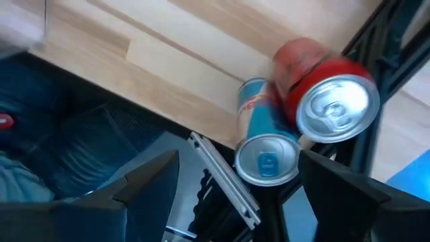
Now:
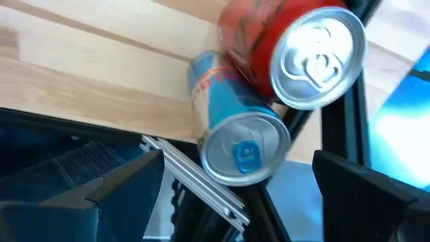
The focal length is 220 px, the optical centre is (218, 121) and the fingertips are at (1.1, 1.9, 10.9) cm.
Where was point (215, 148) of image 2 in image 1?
[246, 154]
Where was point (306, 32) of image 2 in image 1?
[332, 88]
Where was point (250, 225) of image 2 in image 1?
[259, 225]
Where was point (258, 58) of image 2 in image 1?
[293, 97]
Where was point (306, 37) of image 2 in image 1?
[331, 91]
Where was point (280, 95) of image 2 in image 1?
[303, 127]
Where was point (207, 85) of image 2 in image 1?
[252, 105]
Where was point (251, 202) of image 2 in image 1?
[265, 204]
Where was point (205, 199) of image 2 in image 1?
[229, 195]
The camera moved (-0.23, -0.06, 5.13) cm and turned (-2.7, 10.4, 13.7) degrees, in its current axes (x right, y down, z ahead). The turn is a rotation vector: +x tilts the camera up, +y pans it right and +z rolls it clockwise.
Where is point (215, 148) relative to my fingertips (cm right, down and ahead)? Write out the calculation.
Same point in image 1: (246, 154)
Lens distortion: small
With the camera's turn undone = (246, 154) rotated by (2.7, -10.4, -13.7) degrees = (212, 141)
Shift in y = 141 - 148 = -7 px, too small to triangulate
Depth by eye ≈ 11.8 cm
Right of the camera = (x - centre x) · depth / focal length = (215 - 218) · 11.8 / 220 = -0.2 cm
Down from the camera = (y - centre y) · depth / focal length = (148 - 121) · 11.8 / 220 = 1.4 cm
Offset = (right, down, depth) - fingertips = (-0.2, 1.4, 11.8) - (1.1, 1.9, 10.9) = (-1.3, -0.5, 0.9) cm
Between the fingers? maybe
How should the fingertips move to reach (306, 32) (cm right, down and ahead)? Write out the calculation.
Same point in image 1: (332, 88)
Lens distortion: small
With the camera's turn undone = (332, 88) rotated by (2.7, -10.4, -13.7) degrees = (275, 60)
Shift in x = 275 - 306 = -31 px
Pixels from centre = 275 - 218 = 57 px
Depth = (focal length · move right - pixels from centre · move ahead) / shift = (220 · (-0.23) - 57 · 5.13) / (-31) = (-50.6 - 292.41) / (-31) = -343.01 / (-31) = 11.1 cm
Right of the camera = (x - centre x) · depth / focal length = (306 - 218) · 11.1 / 220 = 4.4 cm
Down from the camera = (y - centre y) · depth / focal length = (32 - 121) · 11.1 / 220 = -4.5 cm
Offset = (right, down, depth) - fingertips = (4.4, -4.5, 11.1) - (1.1, 1.9, 10.9) = (3.3, -6.4, 0.2) cm
Between the fingers? no
